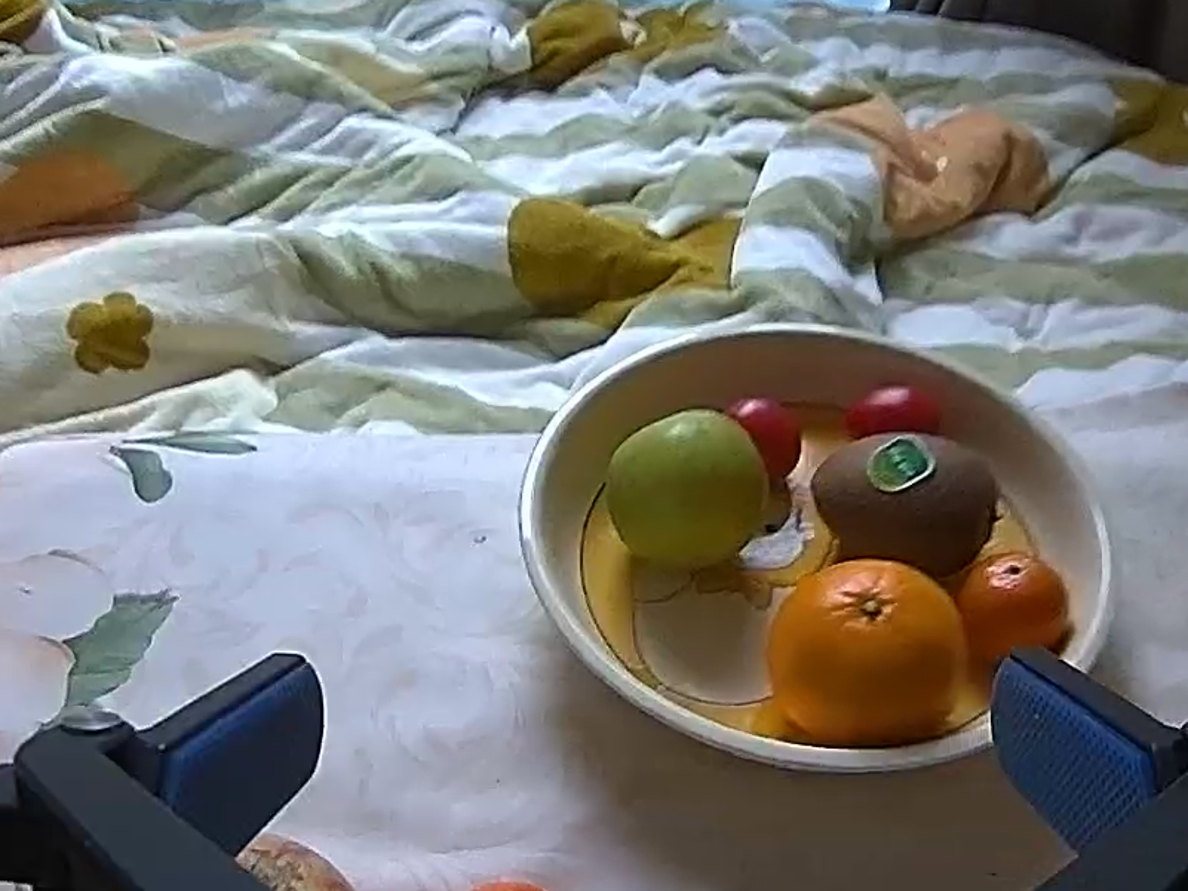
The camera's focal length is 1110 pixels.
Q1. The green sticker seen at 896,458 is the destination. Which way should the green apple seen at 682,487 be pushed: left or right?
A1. right

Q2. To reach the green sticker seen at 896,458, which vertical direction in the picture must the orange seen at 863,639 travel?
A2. up

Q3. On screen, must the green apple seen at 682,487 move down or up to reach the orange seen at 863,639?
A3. down

